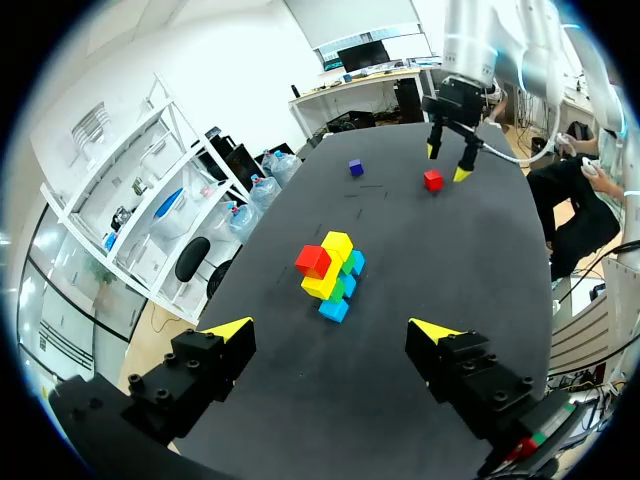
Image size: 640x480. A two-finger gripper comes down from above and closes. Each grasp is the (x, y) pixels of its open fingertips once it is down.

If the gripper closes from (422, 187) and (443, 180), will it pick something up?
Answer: Yes

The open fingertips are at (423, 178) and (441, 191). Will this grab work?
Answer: Yes

